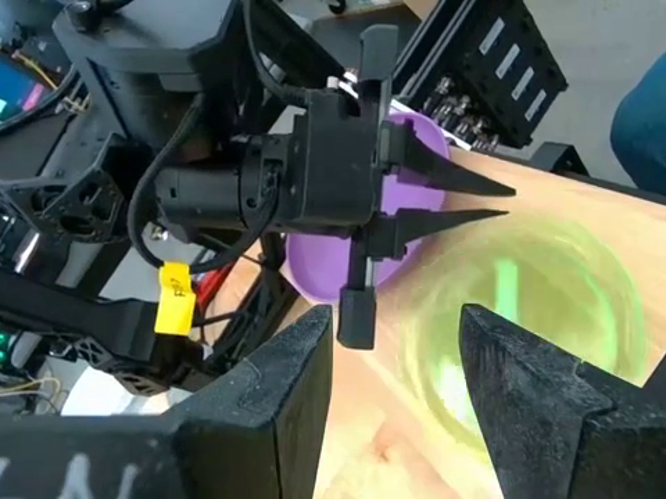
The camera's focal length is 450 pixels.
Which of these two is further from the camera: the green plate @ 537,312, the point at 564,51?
The point at 564,51.
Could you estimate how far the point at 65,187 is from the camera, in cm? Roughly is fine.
Around 25 cm.
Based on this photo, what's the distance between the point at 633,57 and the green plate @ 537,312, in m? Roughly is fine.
Around 1.27 m.
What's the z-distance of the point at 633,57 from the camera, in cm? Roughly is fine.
Around 118 cm.
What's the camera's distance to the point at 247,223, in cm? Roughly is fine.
Around 24 cm.
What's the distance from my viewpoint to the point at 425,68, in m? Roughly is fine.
Around 0.53 m.
